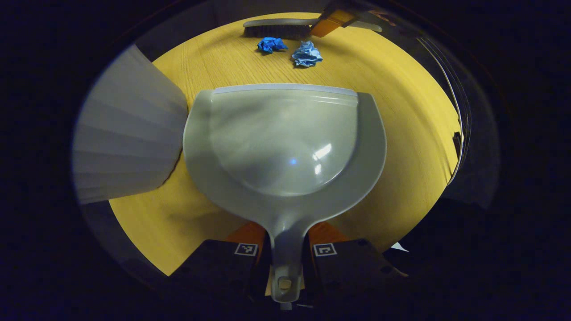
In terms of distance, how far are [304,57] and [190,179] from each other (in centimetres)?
25.7

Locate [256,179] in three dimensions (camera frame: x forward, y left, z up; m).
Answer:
(0.149, 0.030, -0.020)

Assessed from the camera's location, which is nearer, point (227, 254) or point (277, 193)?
point (227, 254)

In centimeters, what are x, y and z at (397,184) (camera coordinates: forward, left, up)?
(16.8, -17.3, -3.8)

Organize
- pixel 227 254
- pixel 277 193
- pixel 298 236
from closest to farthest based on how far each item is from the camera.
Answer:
pixel 227 254 → pixel 298 236 → pixel 277 193

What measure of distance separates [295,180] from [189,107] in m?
0.195

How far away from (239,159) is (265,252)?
108 mm

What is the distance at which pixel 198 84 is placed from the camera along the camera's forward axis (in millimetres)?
167

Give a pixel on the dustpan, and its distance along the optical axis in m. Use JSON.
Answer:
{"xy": [281, 143], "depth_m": 0.152}

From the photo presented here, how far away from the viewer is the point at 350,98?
5.95 inches

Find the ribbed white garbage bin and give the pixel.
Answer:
(127, 147)

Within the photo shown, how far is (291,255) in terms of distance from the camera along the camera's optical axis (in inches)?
3.65

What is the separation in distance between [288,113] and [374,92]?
15.9 cm

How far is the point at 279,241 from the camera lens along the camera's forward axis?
98 millimetres

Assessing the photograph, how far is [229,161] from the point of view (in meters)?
0.149

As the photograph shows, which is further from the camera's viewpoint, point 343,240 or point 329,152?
point 329,152

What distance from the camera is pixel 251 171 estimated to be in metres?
0.150

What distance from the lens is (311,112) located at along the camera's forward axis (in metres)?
0.153

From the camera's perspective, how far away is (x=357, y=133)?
154 millimetres
